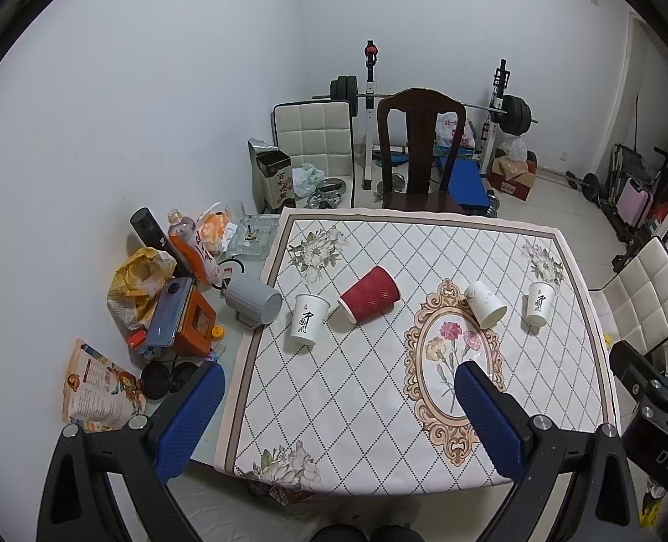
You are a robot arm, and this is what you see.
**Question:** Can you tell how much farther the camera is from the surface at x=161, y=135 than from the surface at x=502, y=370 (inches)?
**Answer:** 3.4 inches

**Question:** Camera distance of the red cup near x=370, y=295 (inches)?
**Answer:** 21.5 inches

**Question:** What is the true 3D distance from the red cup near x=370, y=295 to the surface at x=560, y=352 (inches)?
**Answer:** 19.2 inches

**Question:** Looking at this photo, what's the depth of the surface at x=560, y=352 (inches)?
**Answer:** 18.8 inches

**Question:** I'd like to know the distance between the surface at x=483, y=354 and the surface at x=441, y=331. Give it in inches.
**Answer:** 4.2 inches

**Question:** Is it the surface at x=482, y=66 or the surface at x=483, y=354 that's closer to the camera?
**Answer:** the surface at x=483, y=354

